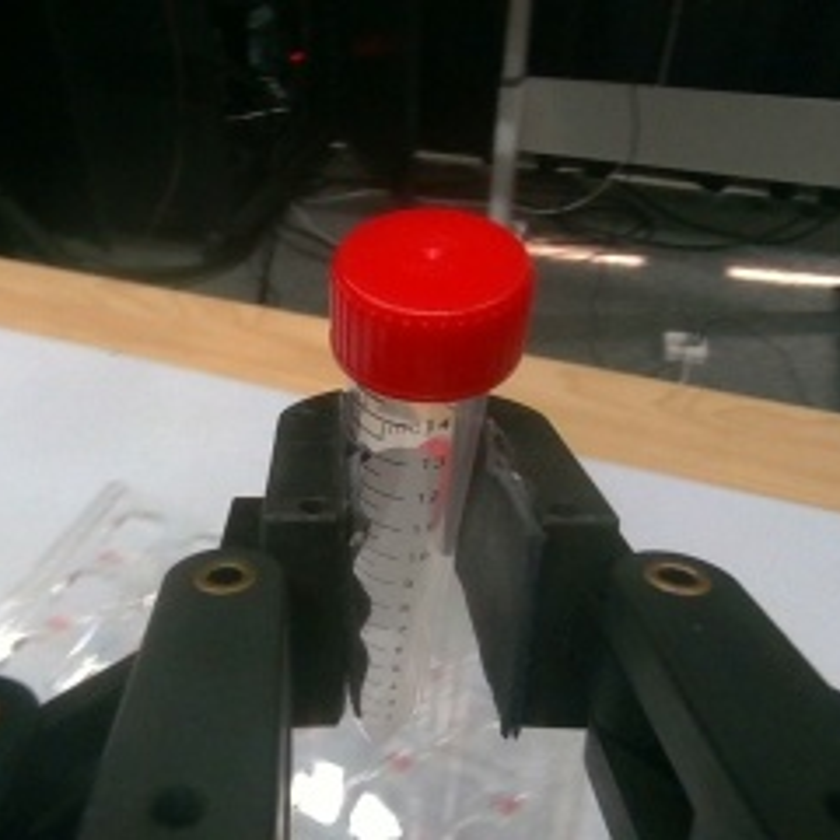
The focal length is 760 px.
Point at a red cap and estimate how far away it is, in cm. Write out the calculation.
Position in the image: (432, 271)
Edge pixels: (334, 306), (530, 306)
Span in pixels = 530 - 334 = 196 px
Physical span ≈ 1.7 cm
Depth = focal length * physical span / span in pixels = 760 * 1.7 / 196 = 6.6 cm
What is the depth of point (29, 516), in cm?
33.2
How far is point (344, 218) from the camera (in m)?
1.946
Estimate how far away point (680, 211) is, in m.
1.863
